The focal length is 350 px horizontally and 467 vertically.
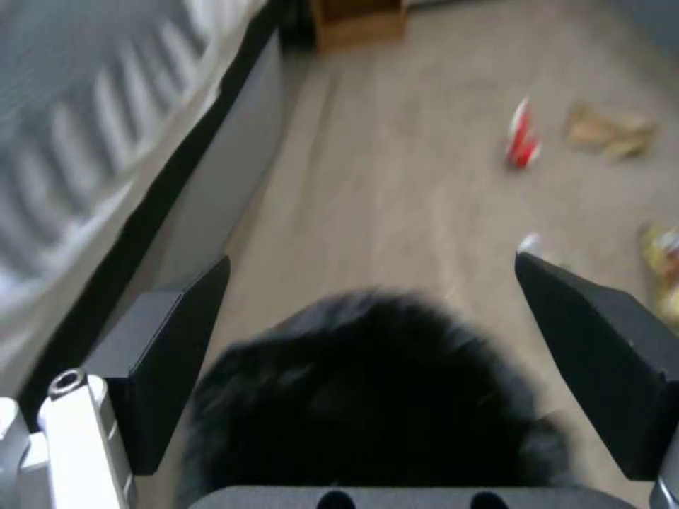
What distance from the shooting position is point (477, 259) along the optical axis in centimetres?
69.6

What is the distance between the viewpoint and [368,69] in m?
1.39

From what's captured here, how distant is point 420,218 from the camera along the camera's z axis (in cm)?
80.0

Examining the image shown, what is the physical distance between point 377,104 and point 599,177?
669 mm

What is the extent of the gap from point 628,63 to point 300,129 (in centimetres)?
105.1

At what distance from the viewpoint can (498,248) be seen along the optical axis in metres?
0.70

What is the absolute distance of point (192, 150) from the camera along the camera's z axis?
2.252 feet

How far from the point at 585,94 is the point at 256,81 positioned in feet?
3.14

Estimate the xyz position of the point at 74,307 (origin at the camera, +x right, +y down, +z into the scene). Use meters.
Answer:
(-0.312, 0.045, 0.399)

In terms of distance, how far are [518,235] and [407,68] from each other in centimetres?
81.7

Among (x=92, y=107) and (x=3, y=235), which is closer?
(x=3, y=235)

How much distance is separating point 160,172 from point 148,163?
8.9cm

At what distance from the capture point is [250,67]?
97.5 centimetres

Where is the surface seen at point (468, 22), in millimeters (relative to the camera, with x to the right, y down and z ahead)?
(566, -785, 1539)

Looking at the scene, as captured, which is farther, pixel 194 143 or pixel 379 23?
pixel 379 23

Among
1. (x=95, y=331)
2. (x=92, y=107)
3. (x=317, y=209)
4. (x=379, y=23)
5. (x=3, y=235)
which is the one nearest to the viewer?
(x=3, y=235)

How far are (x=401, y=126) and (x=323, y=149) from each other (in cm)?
24.7

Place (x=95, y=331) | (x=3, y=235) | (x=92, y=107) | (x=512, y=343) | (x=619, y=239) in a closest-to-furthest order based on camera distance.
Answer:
(x=3, y=235), (x=92, y=107), (x=95, y=331), (x=512, y=343), (x=619, y=239)

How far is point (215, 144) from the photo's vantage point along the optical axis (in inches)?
31.28

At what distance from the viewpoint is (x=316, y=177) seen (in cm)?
97.7

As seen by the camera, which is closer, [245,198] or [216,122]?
[216,122]

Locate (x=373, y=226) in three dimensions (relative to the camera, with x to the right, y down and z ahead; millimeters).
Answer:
(74, -53, 810)

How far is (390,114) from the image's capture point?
1129mm
